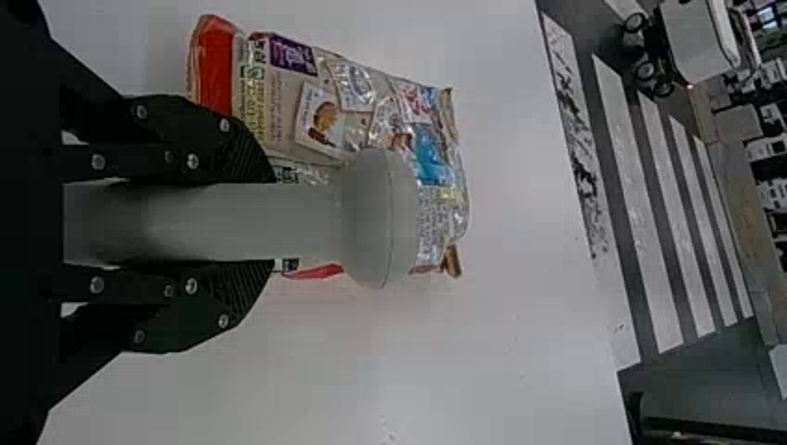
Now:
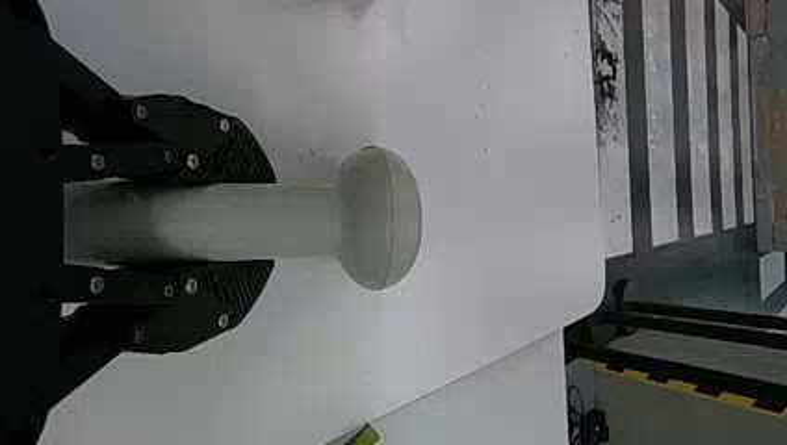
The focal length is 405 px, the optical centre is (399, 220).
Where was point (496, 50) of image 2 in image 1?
[517, 281]
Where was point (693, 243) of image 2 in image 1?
[699, 345]
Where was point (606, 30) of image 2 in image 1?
[581, 154]
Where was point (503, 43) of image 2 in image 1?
[522, 272]
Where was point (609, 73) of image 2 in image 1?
[590, 190]
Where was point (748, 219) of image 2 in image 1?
[748, 312]
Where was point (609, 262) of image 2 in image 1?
[621, 374]
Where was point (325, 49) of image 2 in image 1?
[395, 336]
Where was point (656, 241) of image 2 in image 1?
[661, 347]
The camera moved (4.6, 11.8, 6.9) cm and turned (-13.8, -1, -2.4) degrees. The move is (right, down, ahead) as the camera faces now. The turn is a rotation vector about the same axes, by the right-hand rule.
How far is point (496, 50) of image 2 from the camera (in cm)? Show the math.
Match in image 1: (517, 281)
Lens distortion: small
Corrected for the turn = (517, 281) rotated by (13.8, 1, 2.4) degrees = (523, 188)
Shift in y = 188 - 50 = 138 px
Pixels from centre = 188 - 220 = -32 px
Depth = (focal length * move down - pixels from centre * move ahead) / shift = (405 * 11.8 - (-32) * 6.9) / 138 = (4779 - (-220.8)) / 138 = 4999.8 / 138 = 36.2 cm
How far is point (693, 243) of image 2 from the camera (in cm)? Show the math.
Match in image 1: (699, 345)
Lens distortion: small
Corrected for the turn = (699, 345) rotated by (13.8, 1, 2.4) degrees = (692, 257)
Shift in y = 257 - 243 = 14 px
Pixels from centre = 257 - 220 = 37 px
Depth = (focal length * move down - pixels from centre * move ahead) / shift = (405 * 11.8 - 37 * 6.9) / 14 = (4779 - 255.3) / 14 = 4523.7 / 14 = 323.1 cm
